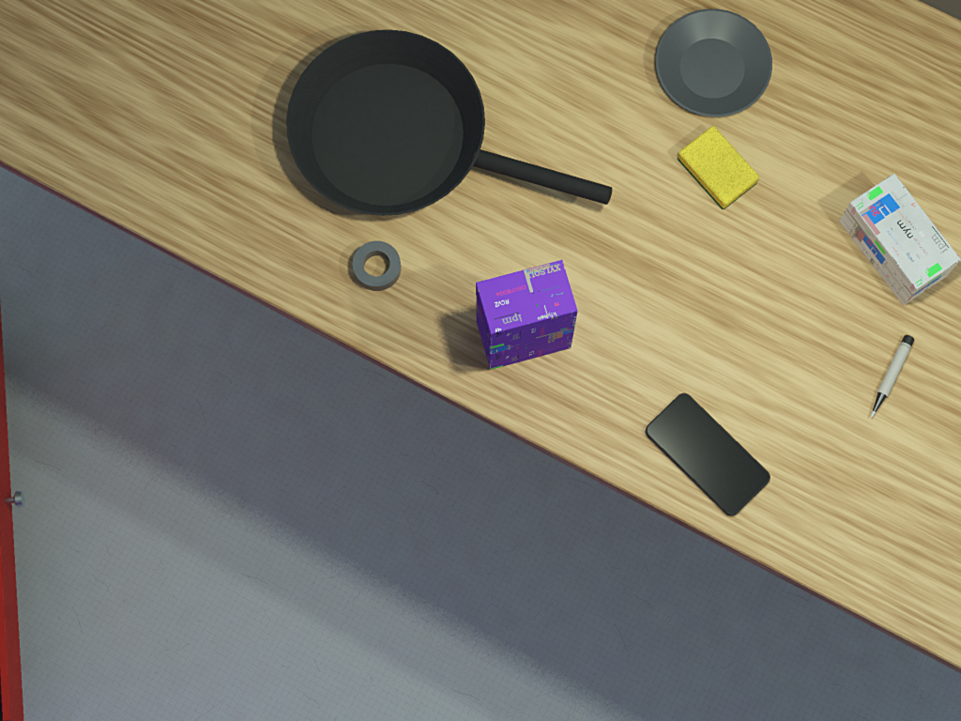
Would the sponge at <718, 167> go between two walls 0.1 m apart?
Yes.

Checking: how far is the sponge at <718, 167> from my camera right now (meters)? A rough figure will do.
I'd estimate 2.2 m.

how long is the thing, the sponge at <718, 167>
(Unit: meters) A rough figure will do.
0.1 m, roughly.

